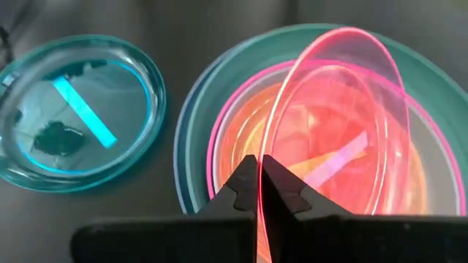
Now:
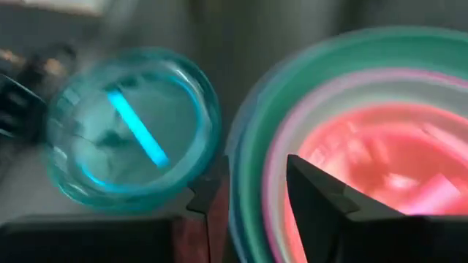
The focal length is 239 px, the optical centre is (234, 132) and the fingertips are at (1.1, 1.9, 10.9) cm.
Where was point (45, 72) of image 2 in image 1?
out of view
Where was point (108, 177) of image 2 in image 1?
[56, 162]
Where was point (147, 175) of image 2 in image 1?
[98, 159]
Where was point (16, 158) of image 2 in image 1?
out of view
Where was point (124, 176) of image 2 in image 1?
[73, 161]
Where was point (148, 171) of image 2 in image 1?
[99, 155]
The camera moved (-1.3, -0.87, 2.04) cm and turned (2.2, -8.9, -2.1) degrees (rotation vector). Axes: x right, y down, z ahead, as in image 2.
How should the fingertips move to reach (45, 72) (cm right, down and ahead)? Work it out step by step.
In image 1: out of view, so can't triangulate
Depth ≈ 24.7 cm
Right of the camera ≈ -19.8 cm
Down from the camera ≈ -6.3 cm
From the fingertips = (right, down, depth) - fingertips = (-19.8, -6.3, 24.7) - (1.1, 1.9, 10.9) = (-20.9, -8.2, 13.8) cm
Would closing now pinch that exact spot? no
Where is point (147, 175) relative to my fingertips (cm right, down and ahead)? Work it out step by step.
In image 1: (98, 159)
Lens distortion: small
Without the rotation = (98, 159) rotated by (-2.2, 8.9, 2.1) degrees = (142, 162)
Disparity in y = 162 - 175 = -13 px
Pixels from centre = 162 - 132 = 30 px
Depth = (focal length × move down - pixels from centre × move ahead) / disparity = (239 × (-0.87) - 30 × 2.04) / (-13) = (-207.93 - 61.2) / (-13) = -269.13 / (-13) = 20.7 cm
Right of the camera = (x - centre x) × depth / focal length = (147 - 234) × 20.7 / 239 = -7.5 cm
Down from the camera = (y - centre y) × depth / focal length = (175 - 132) × 20.7 / 239 = 3.7 cm
From the fingertips = (right, down, depth) - fingertips = (-7.5, 3.7, 20.7) - (1.1, 1.9, 10.9) = (-8.6, 1.8, 9.8) cm
Would closing now pinch that exact spot? no
